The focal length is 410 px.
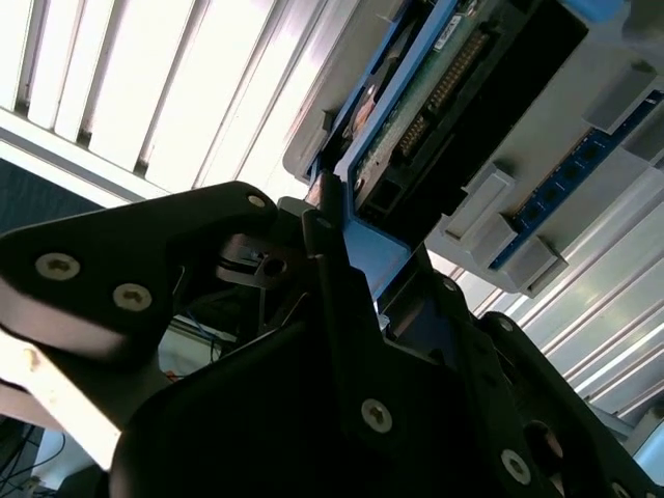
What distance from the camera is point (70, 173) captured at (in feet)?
0.929

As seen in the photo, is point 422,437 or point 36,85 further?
point 36,85

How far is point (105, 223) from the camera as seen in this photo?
0.262ft

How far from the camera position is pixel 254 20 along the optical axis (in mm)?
233

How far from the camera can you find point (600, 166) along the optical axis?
0.261m

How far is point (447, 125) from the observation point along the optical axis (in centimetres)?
10.8

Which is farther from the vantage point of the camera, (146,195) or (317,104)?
(146,195)

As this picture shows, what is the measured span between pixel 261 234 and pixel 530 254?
243mm

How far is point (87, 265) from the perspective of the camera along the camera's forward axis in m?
0.069

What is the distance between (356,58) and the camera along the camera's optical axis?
9.25 inches

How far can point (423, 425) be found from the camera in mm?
73

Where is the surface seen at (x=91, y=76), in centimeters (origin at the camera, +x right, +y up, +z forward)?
(-14.7, 10.5, 25.0)

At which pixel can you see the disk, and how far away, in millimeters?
(436, 93), 106 millimeters

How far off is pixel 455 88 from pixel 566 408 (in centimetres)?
8.2

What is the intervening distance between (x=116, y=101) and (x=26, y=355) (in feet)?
0.785

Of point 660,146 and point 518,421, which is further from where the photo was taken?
point 660,146

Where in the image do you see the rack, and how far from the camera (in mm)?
[488,202], 268 mm

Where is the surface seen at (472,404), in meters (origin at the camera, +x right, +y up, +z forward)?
(0.027, -0.030, 0.077)

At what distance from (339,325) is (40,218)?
145.8cm
